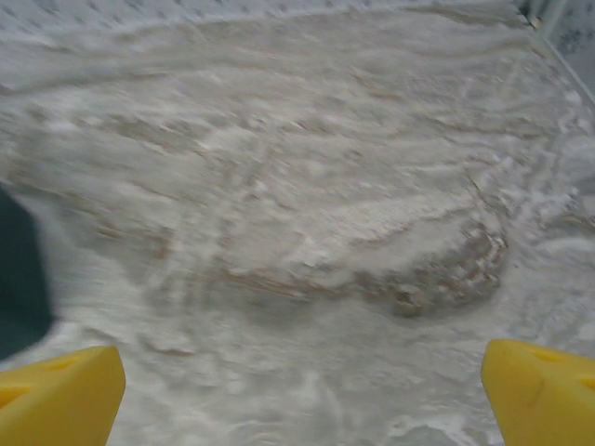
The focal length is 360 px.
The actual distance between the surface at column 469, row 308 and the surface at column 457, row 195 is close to 9.7 cm.
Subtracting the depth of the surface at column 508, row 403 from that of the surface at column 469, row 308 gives 15.0 cm.
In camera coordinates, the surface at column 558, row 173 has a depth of 28.9 cm.
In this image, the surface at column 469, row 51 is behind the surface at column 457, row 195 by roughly 10.1 cm.
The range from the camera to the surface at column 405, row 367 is 21.7 cm.
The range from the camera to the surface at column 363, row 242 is 27.2 cm.
